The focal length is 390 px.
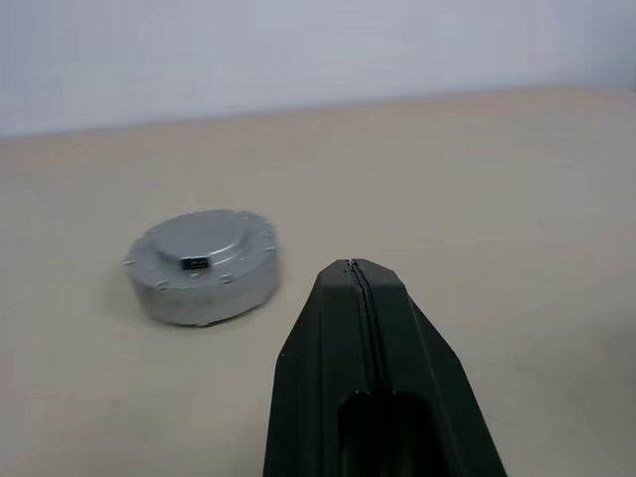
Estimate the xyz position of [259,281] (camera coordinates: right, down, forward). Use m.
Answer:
(-0.031, 0.022, 0.209)

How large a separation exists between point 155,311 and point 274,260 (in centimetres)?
6.7

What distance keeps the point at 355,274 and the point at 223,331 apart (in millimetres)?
141

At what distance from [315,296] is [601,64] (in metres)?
1.034

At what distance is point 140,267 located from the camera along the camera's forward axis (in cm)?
20.3

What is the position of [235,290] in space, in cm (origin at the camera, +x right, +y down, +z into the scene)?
(-4.2, 2.6, 20.1)

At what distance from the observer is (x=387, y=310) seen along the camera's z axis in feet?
0.224

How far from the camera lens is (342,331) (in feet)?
0.216

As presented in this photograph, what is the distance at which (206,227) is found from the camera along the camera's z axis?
0.733ft

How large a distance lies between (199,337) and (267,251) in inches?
2.22

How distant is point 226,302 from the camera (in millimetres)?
202

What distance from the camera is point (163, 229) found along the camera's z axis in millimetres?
223

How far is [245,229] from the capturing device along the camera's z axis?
8.69 inches

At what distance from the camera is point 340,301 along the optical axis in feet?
0.234

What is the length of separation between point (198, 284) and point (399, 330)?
0.148 meters

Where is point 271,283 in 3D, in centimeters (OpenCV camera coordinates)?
(-2.6, 2.4, 21.8)

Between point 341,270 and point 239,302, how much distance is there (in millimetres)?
133

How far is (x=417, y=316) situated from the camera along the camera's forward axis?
0.070 meters
